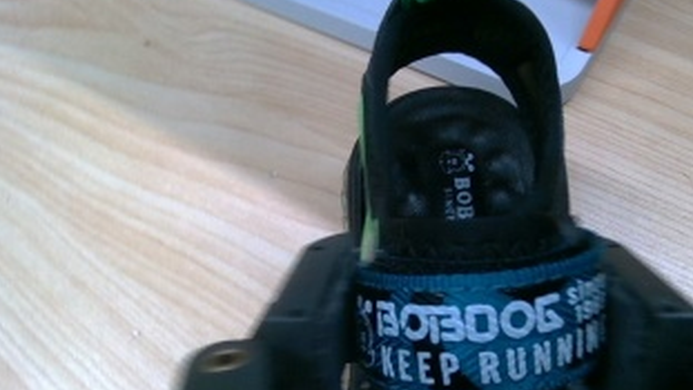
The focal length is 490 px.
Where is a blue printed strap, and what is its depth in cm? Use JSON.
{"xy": [480, 339], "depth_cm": 7.3}
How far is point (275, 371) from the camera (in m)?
0.067
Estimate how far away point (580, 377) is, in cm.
7.7
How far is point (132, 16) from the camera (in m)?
0.236
